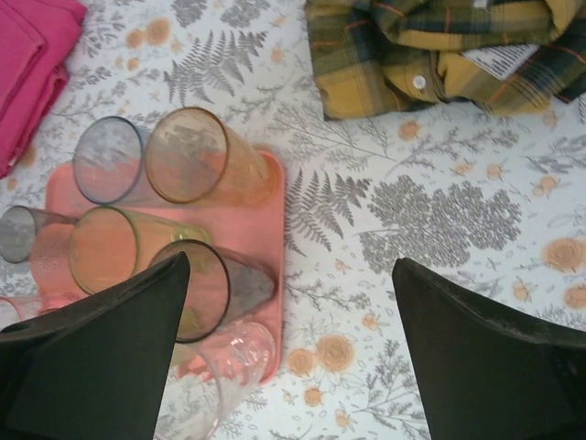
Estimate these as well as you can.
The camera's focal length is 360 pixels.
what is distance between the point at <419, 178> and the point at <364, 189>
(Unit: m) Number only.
0.058

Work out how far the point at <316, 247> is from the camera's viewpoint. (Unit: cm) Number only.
40.5

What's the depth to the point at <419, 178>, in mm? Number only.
375

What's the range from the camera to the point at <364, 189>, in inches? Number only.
15.4

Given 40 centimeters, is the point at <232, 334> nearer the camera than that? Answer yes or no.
yes

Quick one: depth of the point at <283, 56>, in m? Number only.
0.437

